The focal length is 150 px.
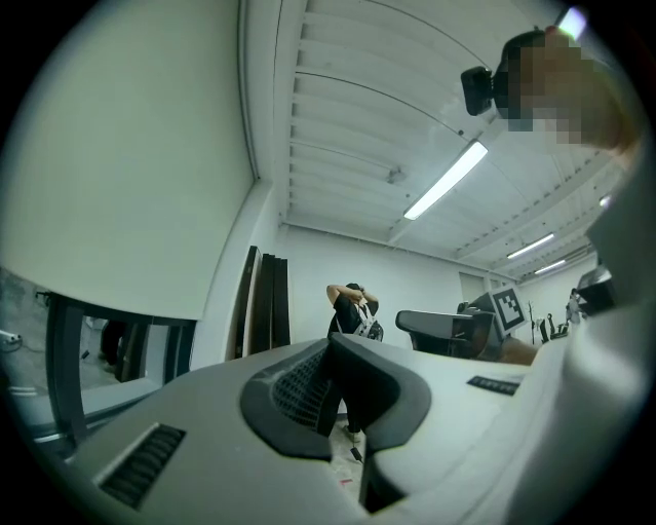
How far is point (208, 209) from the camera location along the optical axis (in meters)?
0.858

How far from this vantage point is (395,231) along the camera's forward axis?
2553 mm

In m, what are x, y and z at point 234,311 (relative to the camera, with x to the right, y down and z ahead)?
(-0.734, 0.386, 1.082)

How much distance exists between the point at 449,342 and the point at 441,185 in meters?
1.775

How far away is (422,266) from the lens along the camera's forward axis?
2.949 meters

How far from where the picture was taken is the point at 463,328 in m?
0.148

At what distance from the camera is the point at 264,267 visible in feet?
4.431

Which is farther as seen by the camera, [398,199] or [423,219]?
[423,219]

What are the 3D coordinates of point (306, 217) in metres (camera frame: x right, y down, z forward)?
(-0.374, -0.784, 2.605)

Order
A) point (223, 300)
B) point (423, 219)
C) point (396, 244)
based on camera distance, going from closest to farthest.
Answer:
1. point (223, 300)
2. point (423, 219)
3. point (396, 244)

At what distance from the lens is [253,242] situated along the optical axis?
1333mm

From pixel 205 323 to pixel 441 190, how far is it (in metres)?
2.484

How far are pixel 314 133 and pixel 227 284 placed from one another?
5.286 ft

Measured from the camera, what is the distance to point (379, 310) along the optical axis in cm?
239.5

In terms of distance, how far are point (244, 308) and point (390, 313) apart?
2209mm

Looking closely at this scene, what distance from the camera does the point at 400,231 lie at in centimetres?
241.6

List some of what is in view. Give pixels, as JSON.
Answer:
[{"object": "blind", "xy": [123, 154]}]

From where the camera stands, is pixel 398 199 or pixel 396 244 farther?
pixel 396 244
